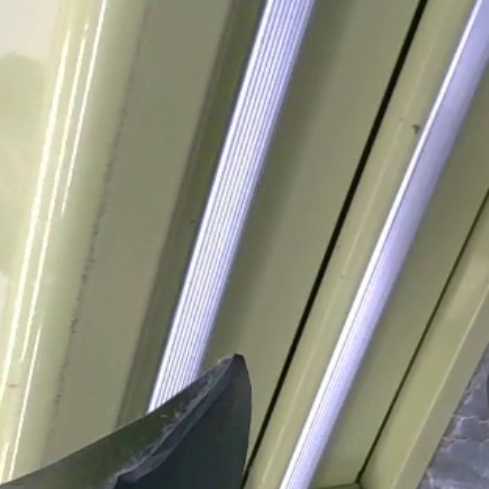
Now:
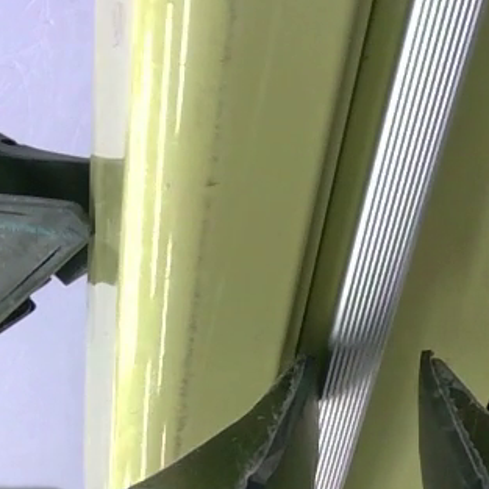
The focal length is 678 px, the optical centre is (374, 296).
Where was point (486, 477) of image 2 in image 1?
on the gripper
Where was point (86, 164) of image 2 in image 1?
out of view
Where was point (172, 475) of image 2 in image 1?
on the gripper
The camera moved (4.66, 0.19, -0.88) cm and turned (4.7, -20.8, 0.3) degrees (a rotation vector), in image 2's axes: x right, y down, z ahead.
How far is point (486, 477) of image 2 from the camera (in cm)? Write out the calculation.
Same point in image 1: it moves with the camera, so can't triangulate
Estimated depth ≈ 8.2 cm
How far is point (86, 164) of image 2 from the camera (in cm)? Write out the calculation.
Same point in image 1: out of view, so can't triangulate
Estimated depth ≈ 28.7 cm
